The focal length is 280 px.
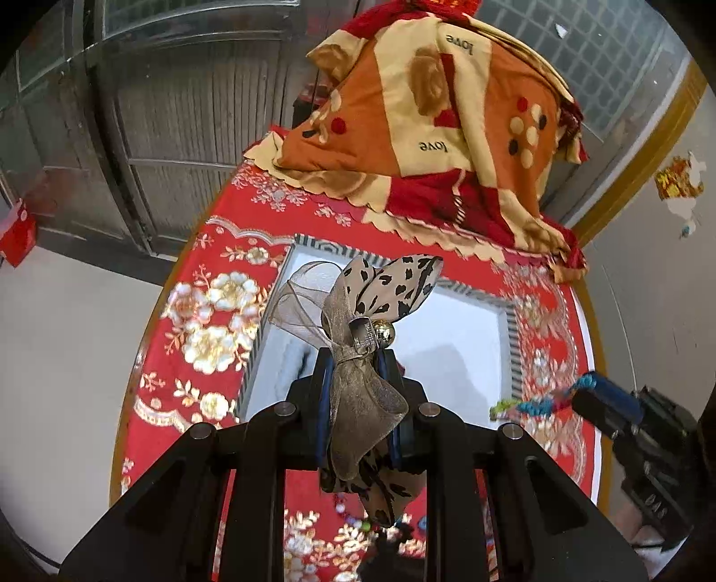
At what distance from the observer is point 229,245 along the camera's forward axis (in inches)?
13.57

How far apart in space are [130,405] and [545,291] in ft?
2.275

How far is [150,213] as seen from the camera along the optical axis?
933 millimetres

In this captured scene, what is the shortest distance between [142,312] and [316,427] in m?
1.370

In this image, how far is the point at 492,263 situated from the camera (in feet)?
1.498

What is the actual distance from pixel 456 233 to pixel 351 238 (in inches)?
7.83

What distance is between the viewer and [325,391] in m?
0.090

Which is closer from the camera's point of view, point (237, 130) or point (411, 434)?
point (411, 434)

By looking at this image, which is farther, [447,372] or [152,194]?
[152,194]

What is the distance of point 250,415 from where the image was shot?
25.0 centimetres

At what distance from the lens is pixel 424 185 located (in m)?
0.460

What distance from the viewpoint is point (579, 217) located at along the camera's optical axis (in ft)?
2.166

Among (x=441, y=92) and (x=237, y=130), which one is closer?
(x=441, y=92)

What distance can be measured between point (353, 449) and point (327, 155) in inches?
18.30

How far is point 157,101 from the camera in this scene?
50.3 cm

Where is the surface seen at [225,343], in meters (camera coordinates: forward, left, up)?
(0.284, 0.145, -0.057)

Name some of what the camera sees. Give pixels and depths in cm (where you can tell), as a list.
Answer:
- white tray (466, 340): 35.8 cm
- bracelet (538, 406)
- small gold bell (384, 333): 13.3 cm

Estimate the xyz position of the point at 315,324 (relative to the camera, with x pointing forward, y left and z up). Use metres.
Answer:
(0.124, 0.018, -0.014)
